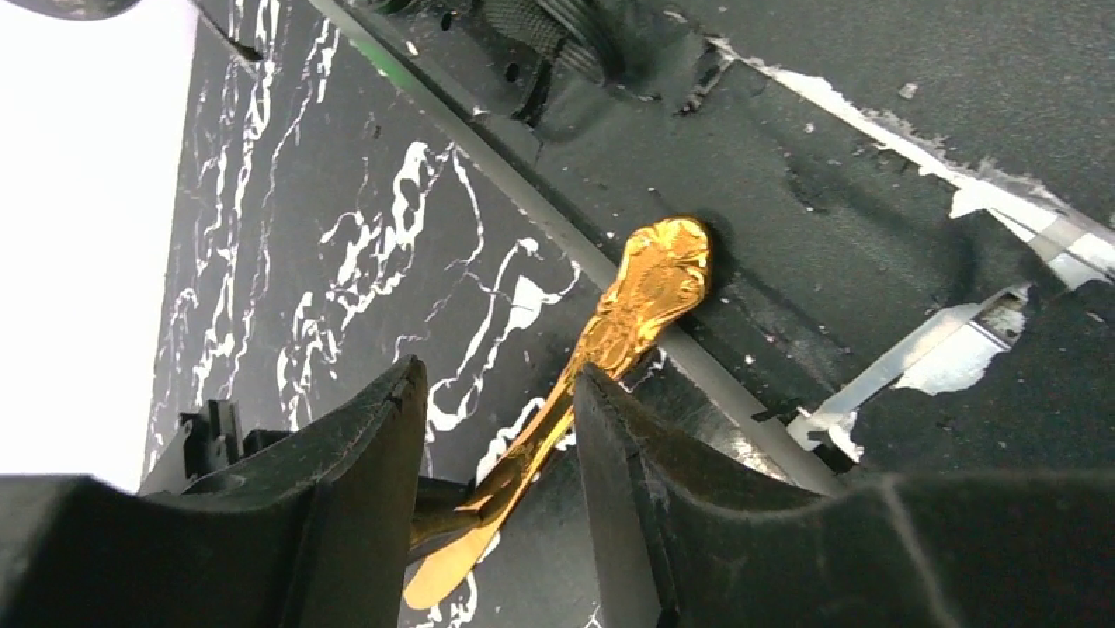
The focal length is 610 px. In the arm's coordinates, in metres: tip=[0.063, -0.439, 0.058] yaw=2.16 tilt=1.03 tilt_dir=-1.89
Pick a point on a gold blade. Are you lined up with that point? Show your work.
Gold blade: at (657, 290)
Going straight down, the gripper lands at: (593, 346)
Offset right in the image: about 0.019 m
Offset up in the image: about 0.017 m
Image right, in the arm's axes = (cos(yaw), sin(yaw)) = (cos(2.16), sin(2.16)) = (-0.556, 0.831)
Image up, in the arm's axes = (-sin(yaw), cos(yaw)) = (-0.831, -0.556)
Move = offset right * image right + offset up * image up = 0.019 * (-0.556, 0.831) + 0.017 * (-0.831, -0.556) = (-0.025, 0.006) m
Target = tip + move = (0.063, -0.439) + (-0.025, 0.006) = (0.038, -0.433) m
Distance to move = sqrt((-0.025)^2 + 0.006^2) = 0.026 m
Lined up (within 0.02 m)? 0.026 >= 0.02, so no
